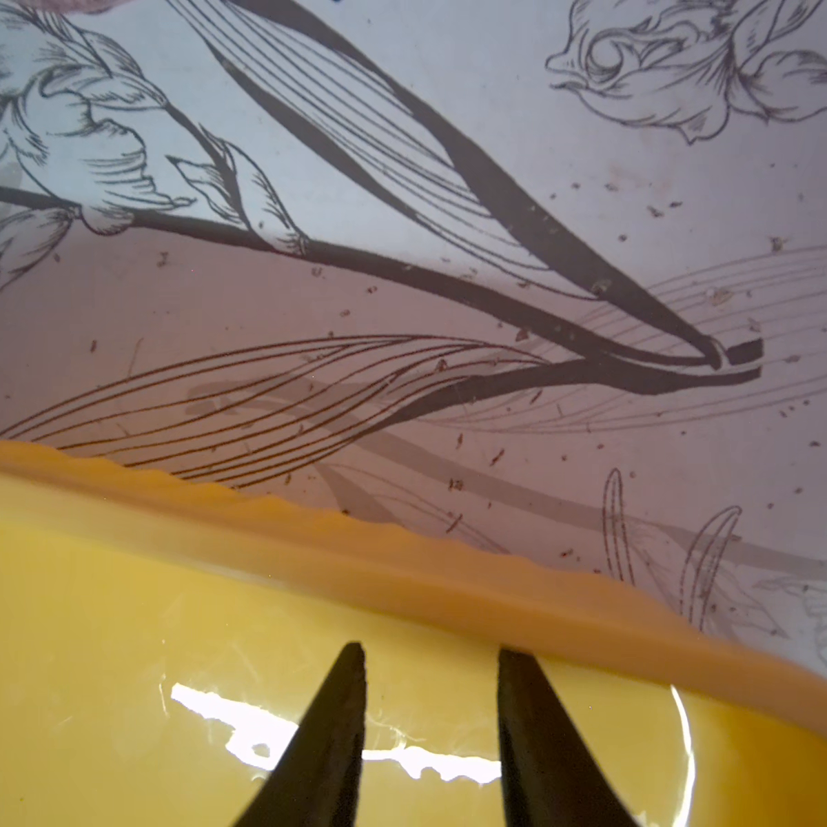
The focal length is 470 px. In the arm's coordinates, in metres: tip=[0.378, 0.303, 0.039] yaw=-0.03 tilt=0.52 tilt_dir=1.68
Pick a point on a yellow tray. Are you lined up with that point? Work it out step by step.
Yellow tray: at (69, 635)
Where the gripper would land: (443, 622)
Error right in the picture ~ -0.103 m
Error up in the picture ~ -0.008 m
Picture right, in the arm's axes = (cos(yaw), sin(yaw)) = (cos(-0.03), sin(-0.03)) = (1.000, -0.030)
Picture up, in the arm's axes = (-sin(yaw), cos(yaw)) = (0.030, 1.000)
Move = error right * picture right + error up * picture up = -0.103 * (1.000, -0.030) + (-0.008) * (0.030, 1.000) = (-0.103, -0.005) m
Goal = tip + move = (0.378, 0.303) + (-0.103, -0.005) = (0.275, 0.298) m
Distance to move = sqrt((-0.103)**2 + (-0.005)**2) = 0.103 m
Lined up (within 0.02 m)? 0.103 >= 0.02, so no
